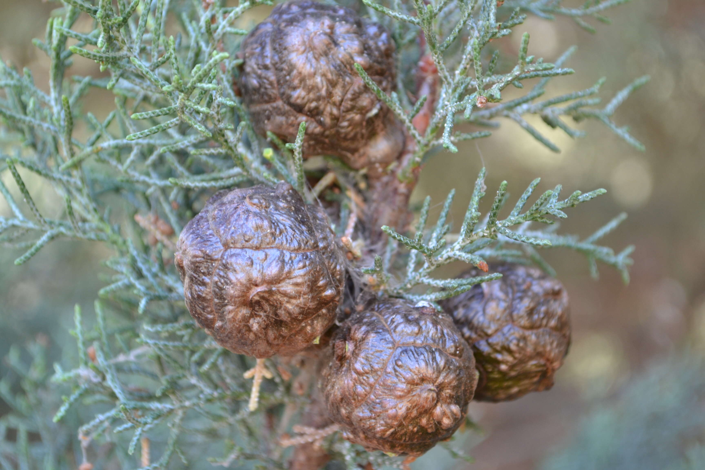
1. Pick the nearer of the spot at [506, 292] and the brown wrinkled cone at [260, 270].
The brown wrinkled cone at [260, 270].
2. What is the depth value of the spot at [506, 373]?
Approx. 106 millimeters.
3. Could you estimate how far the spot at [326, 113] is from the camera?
Approx. 101 millimeters.
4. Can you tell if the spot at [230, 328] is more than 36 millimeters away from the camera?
Yes.
